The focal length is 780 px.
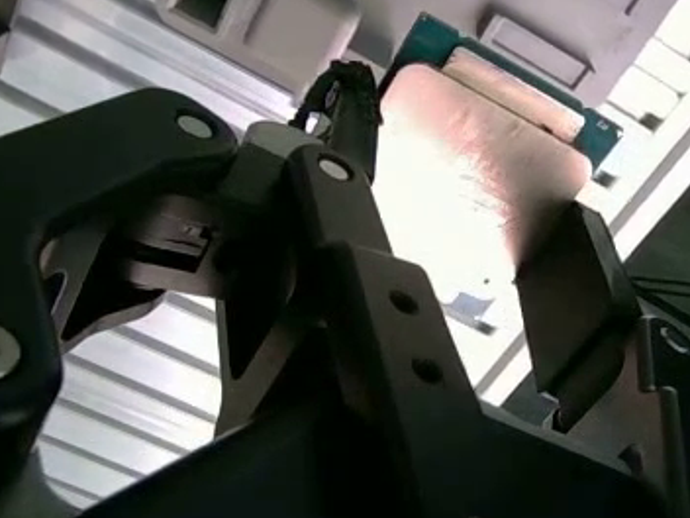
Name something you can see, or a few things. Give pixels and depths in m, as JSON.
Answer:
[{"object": "cpu", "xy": [477, 179], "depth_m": 0.147}]

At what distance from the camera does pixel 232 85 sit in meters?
0.408

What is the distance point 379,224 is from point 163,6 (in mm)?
271

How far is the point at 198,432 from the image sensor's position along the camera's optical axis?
54.6cm

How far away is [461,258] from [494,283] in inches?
0.42

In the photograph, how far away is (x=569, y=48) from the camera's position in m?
0.369

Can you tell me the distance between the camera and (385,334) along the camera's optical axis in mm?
83

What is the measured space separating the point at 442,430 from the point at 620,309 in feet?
0.214

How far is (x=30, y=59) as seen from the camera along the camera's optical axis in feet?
1.347

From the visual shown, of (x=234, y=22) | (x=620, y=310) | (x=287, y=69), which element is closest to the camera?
(x=620, y=310)

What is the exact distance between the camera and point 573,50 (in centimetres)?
36.9

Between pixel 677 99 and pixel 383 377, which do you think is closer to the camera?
pixel 383 377

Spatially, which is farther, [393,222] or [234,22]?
[234,22]

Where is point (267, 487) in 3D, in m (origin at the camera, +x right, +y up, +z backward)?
(-0.007, -0.021, -0.072)

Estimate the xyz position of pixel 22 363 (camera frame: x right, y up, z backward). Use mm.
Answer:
(-28, -9, -69)

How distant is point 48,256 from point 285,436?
0.033 meters

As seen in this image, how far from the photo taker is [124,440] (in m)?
0.556

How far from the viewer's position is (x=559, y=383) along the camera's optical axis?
13.6 centimetres
